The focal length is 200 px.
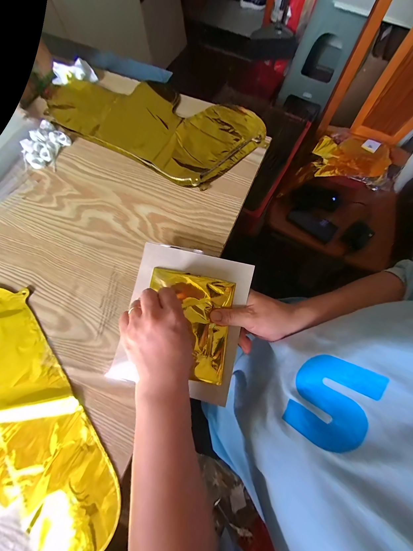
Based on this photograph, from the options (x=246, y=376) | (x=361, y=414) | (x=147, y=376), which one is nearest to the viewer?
(x=361, y=414)

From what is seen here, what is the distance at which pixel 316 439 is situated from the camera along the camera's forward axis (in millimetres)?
161

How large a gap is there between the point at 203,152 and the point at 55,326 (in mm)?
387

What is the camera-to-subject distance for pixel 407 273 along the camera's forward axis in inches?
11.15

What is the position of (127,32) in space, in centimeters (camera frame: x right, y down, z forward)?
(-43.9, -134.8, 113.1)

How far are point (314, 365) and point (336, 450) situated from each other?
65mm

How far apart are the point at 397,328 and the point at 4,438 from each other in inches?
18.50

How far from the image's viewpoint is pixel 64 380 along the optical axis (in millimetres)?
281

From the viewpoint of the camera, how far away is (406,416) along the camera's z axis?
5.66 inches

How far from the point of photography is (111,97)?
43.4 centimetres

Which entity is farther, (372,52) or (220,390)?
(372,52)

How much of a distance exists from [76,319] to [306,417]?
1.035 ft

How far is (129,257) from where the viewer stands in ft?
1.09

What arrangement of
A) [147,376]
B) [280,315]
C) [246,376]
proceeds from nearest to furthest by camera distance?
[147,376] → [280,315] → [246,376]

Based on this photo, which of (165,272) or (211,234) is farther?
(211,234)

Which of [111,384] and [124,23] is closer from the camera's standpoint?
[111,384]

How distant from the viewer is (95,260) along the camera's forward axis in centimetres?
33.4

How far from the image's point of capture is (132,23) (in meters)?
1.09

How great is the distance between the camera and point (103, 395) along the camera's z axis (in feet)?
0.92

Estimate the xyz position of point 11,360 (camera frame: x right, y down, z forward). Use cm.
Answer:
(-27.7, 12.0, 29.0)

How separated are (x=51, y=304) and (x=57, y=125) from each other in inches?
14.32

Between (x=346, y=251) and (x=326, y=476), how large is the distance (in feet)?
2.54

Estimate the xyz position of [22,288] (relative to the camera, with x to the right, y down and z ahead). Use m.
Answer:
(-0.287, 0.020, 0.319)
